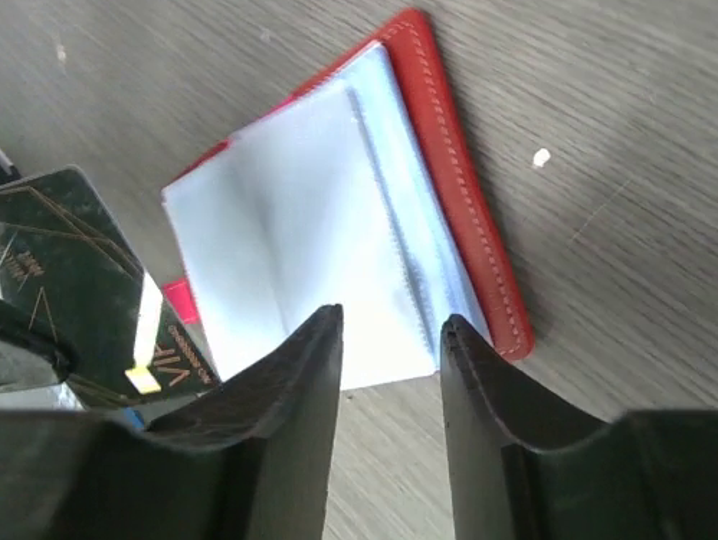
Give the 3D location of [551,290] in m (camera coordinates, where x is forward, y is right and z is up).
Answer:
(0.150, 0.052, -0.005)

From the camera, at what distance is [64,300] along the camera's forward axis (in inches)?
7.28

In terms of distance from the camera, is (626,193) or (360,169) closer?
(626,193)

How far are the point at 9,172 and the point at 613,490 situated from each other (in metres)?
0.43

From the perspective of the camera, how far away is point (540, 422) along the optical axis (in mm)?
74

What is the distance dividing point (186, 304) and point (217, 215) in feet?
0.19

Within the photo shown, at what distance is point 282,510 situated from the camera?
8.3cm

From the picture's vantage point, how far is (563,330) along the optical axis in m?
0.15

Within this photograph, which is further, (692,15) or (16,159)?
(16,159)

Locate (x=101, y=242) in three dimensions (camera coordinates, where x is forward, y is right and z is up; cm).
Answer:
(17.4, -7.7, 0.8)

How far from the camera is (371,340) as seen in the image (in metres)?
0.18

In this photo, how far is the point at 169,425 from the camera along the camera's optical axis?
2.91 inches

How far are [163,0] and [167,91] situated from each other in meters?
0.04

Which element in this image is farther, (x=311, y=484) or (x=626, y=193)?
(x=626, y=193)

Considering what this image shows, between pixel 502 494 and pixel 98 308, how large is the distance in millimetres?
155

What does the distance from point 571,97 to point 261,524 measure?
4.64 inches

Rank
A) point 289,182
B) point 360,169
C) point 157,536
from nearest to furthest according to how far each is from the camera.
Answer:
point 157,536
point 360,169
point 289,182

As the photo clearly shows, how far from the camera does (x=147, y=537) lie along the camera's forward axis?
0.05 meters

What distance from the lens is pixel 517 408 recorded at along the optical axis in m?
0.08

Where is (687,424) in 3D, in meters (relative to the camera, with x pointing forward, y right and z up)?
(0.033, 0.020, -0.009)

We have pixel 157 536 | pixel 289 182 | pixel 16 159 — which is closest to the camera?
pixel 157 536

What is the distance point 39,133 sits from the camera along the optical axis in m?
0.34

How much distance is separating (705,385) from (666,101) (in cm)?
6.7
